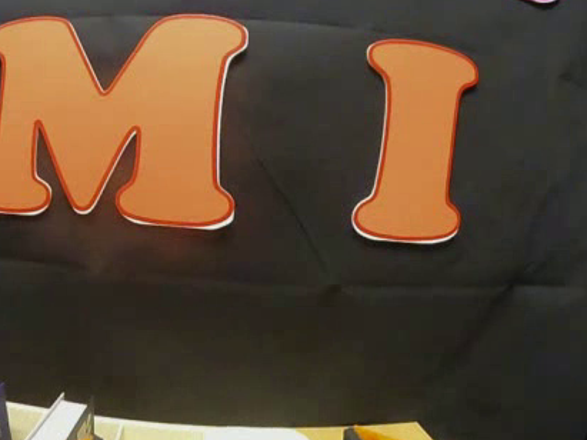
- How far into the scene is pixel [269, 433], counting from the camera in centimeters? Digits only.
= 39.8
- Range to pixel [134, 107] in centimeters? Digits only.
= 52.4
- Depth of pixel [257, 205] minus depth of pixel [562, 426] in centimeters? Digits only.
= -15.8
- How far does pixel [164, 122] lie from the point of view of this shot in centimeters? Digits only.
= 53.2
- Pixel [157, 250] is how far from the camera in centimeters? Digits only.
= 57.2
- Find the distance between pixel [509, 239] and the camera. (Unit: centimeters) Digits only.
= 62.9
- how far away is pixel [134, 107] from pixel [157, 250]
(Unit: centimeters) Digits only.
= 21.1
